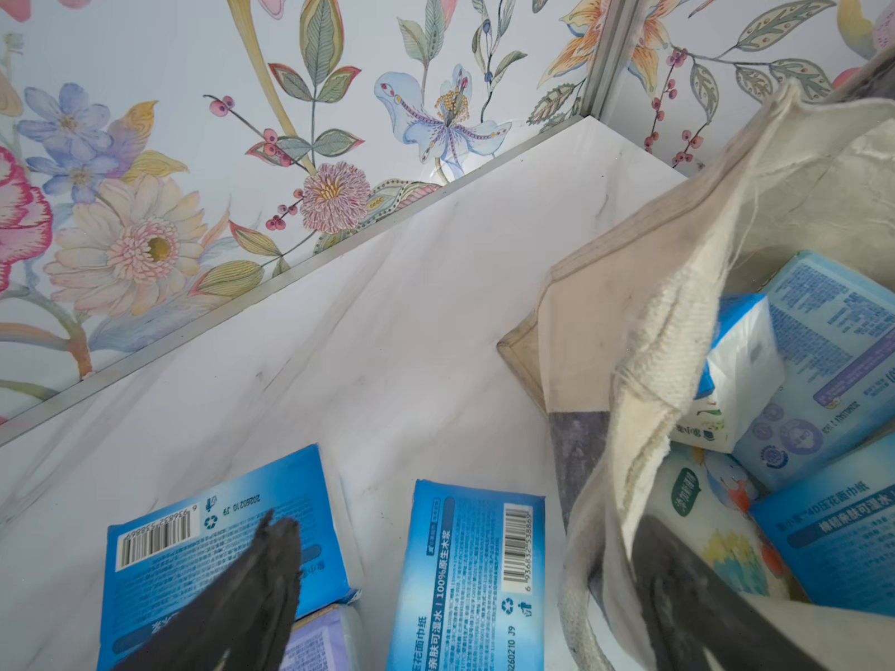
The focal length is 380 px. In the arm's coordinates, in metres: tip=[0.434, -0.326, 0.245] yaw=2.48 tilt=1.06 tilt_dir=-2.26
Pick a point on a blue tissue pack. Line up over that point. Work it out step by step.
Blue tissue pack: pixel (471, 590)
Where the gripper would land: (455, 574)
Offset right in the picture ≈ 0.010 m
Offset up in the picture ≈ -0.008 m
Picture right, in the arm's axes = (cos(yaw), sin(yaw)) = (cos(2.48), sin(2.48)) = (-0.789, 0.614)
Picture up, in the arm's axes = (-sin(yaw), cos(yaw)) = (-0.614, -0.789)
Move = offset right × picture right + offset up × picture up = 0.010 × (-0.789, 0.614) + (-0.008) × (-0.614, -0.789) = (-0.003, 0.012) m
Goal = tip + move = (0.434, -0.326) + (-0.003, 0.012) = (0.431, -0.314) m
Length of the move = √((-0.003)² + 0.012²) = 0.012 m
Lined up before the move (within 0.02 m)? 0.012 < 0.02, so yes
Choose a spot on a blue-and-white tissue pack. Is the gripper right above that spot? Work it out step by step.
Blue-and-white tissue pack: pixel (867, 350)
Where the gripper would land: (455, 574)
Offset right in the picture ≈ 0.241 m
Offset up in the picture ≈ 0.104 m
Picture right, in the arm's axes = (cos(yaw), sin(yaw)) = (cos(2.48), sin(2.48)) = (-0.789, 0.614)
Picture up, in the arm's axes = (-sin(yaw), cos(yaw)) = (-0.614, -0.789)
Move = offset right × picture right + offset up × picture up = 0.241 × (-0.789, 0.614) + 0.104 × (-0.614, -0.789) = (-0.254, 0.066) m
Goal = tip + move = (0.434, -0.326) + (-0.254, 0.066) = (0.180, -0.260) m
Length of the move = √((-0.254)² + 0.066²) = 0.262 m
Lined up (within 0.02 m)? 0.262 ≥ 0.02, so no
